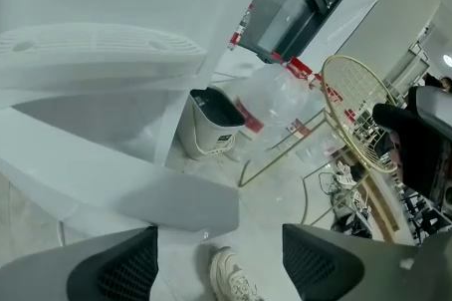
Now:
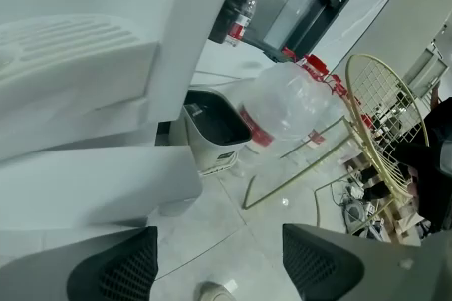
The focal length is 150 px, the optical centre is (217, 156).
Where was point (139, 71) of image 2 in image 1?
[200, 62]
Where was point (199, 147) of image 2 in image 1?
[203, 128]
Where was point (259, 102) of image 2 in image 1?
[251, 96]
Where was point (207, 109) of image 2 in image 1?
[208, 102]
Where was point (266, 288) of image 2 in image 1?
[261, 255]
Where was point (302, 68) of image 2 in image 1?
[285, 68]
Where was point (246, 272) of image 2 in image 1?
[243, 239]
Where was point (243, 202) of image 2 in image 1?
[239, 181]
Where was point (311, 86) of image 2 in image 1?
[292, 82]
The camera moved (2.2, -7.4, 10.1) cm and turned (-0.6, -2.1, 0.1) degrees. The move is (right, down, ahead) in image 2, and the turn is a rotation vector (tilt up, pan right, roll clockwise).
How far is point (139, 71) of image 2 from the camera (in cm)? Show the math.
Match in image 1: (200, 62)
Lens distortion: too large to triangulate
Estimated depth ≈ 6.2 cm
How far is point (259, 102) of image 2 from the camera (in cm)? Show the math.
Match in image 1: (251, 96)
Lens distortion: small
Without the rotation = (251, 96) rotated by (0.6, 2.1, -0.1) degrees = (257, 94)
Disparity in y = 94 − 102 = -8 px, too small to triangulate
Estimated depth ≈ 46.0 cm
